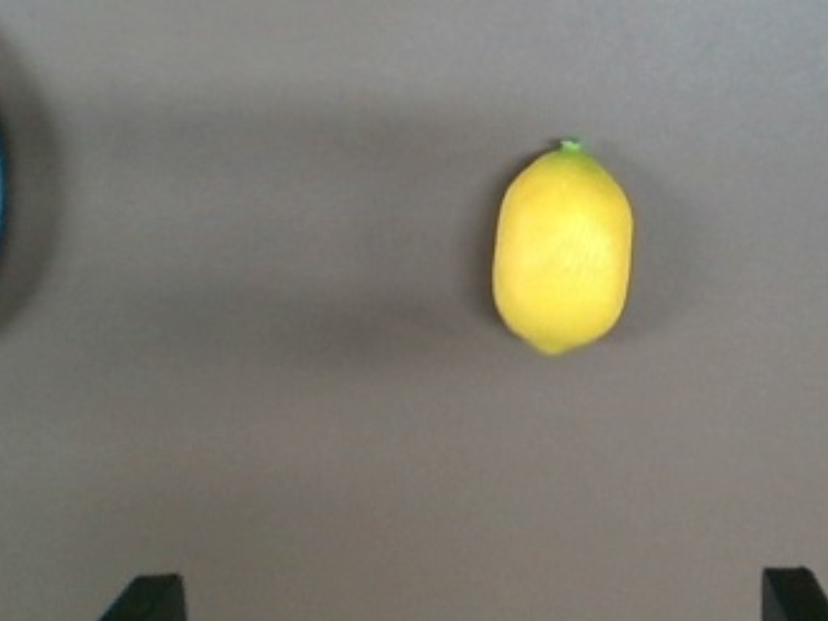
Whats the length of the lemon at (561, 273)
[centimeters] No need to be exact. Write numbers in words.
Nine centimetres.
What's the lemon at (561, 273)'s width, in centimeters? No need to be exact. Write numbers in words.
Six centimetres.
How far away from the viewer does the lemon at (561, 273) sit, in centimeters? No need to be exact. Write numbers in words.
Forty-one centimetres.
